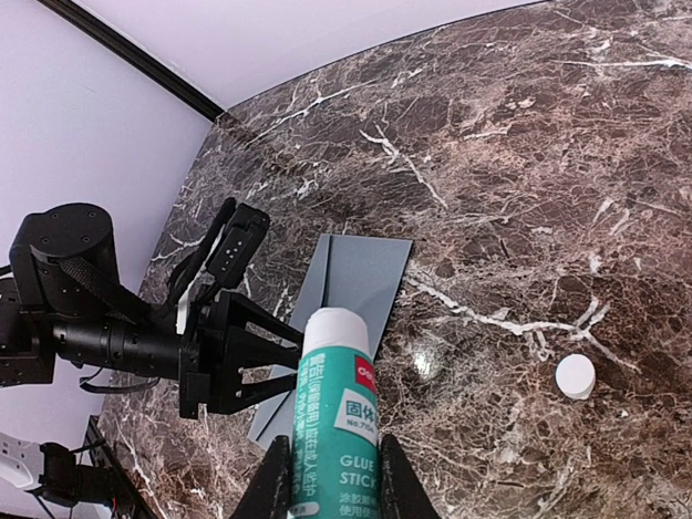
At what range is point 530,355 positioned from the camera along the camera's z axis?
0.727 ft

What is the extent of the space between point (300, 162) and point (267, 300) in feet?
0.607

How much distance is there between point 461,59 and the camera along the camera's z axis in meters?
0.372

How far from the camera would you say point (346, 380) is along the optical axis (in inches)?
3.80

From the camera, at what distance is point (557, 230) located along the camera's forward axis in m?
0.243

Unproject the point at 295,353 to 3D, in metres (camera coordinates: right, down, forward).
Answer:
(-0.036, 0.067, 0.264)

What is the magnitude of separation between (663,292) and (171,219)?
2.444 ft

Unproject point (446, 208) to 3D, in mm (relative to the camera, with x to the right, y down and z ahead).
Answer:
(85, -43, 310)

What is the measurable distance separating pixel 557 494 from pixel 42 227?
35.2cm

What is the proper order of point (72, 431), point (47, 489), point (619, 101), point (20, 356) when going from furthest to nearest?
point (72, 431), point (47, 489), point (619, 101), point (20, 356)

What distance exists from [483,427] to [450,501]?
0.181 ft

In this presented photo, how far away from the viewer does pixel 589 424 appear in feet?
0.592

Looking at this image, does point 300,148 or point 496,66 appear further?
point 300,148

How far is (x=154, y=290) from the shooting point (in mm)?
604

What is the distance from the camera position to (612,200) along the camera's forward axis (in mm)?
222

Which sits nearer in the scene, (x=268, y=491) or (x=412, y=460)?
(x=268, y=491)

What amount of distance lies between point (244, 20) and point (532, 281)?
0.583 m

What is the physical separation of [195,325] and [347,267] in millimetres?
157

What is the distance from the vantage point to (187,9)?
51.8cm

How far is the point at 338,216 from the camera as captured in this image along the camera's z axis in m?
0.388

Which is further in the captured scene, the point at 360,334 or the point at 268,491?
the point at 360,334

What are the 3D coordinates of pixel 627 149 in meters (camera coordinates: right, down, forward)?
(0.213, -0.082, 0.225)

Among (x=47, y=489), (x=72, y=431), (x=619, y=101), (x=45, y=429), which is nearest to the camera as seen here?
(x=619, y=101)
